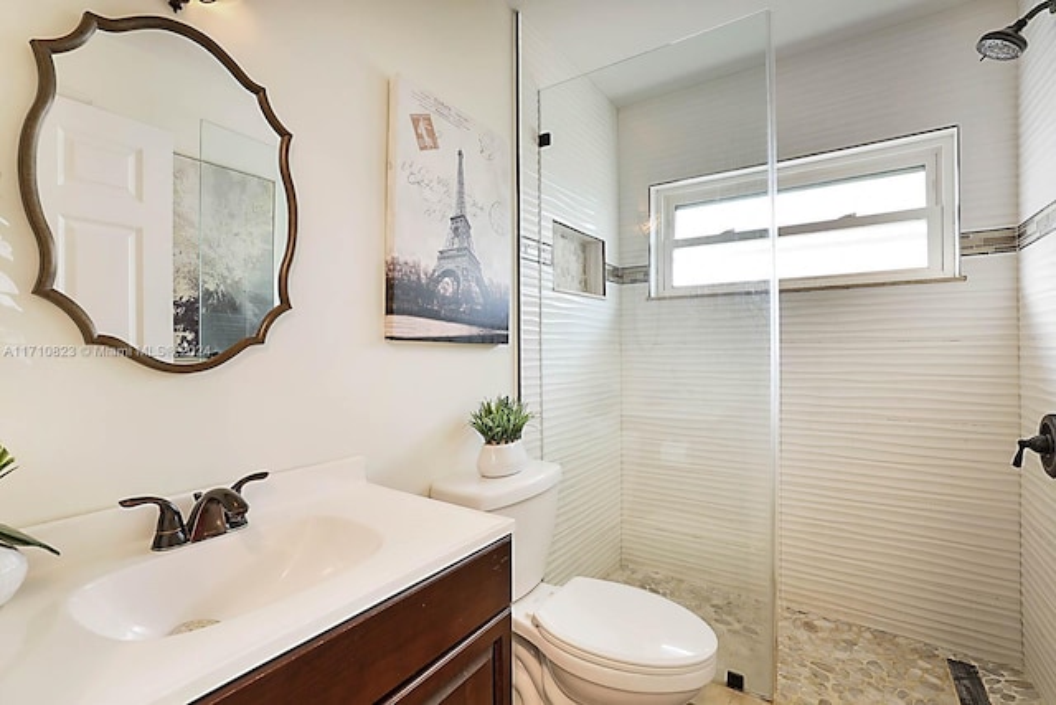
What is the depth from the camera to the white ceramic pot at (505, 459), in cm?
153.4
